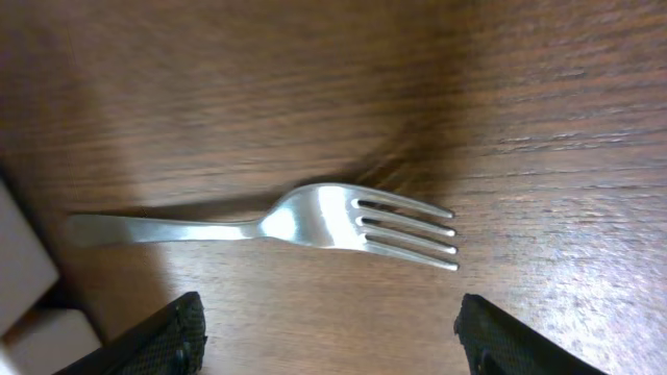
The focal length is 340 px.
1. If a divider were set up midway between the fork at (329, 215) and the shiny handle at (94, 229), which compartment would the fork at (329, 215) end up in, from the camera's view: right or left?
right
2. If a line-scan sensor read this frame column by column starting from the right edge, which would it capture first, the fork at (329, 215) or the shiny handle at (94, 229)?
the fork
